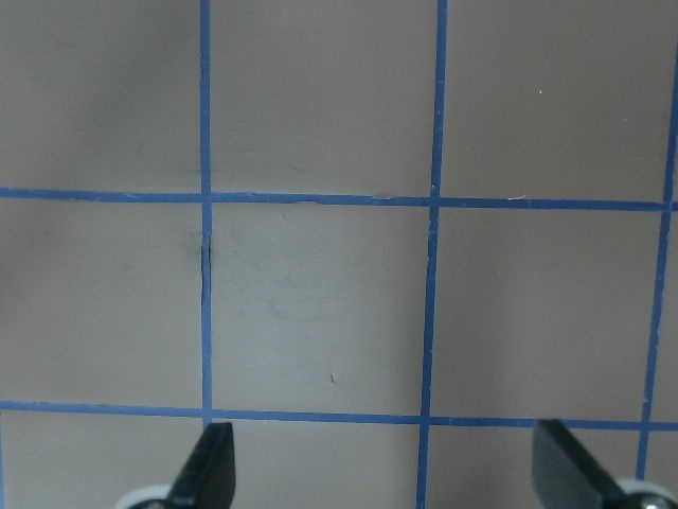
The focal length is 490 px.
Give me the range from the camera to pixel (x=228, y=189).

518 millimetres

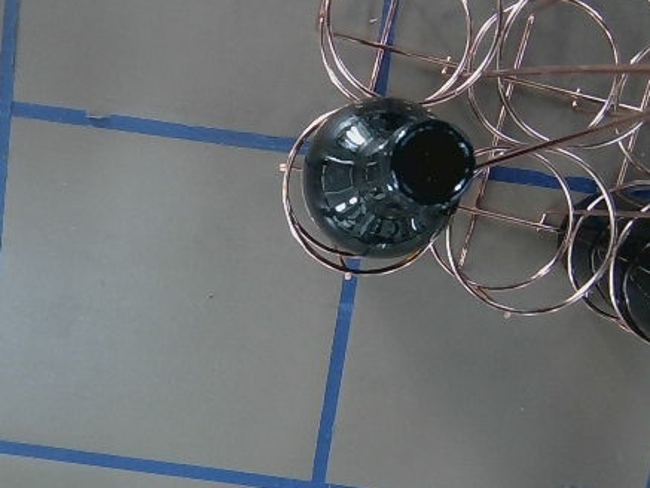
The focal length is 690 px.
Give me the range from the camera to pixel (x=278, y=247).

467 millimetres

